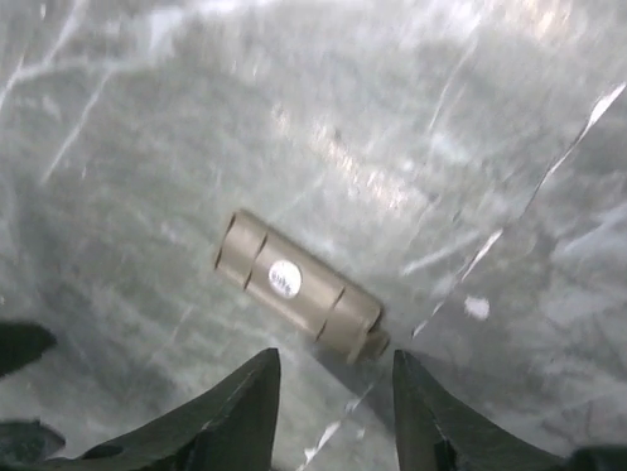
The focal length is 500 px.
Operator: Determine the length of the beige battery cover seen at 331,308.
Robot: About 6.2cm.
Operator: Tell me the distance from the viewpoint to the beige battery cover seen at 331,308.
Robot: About 15.3cm.
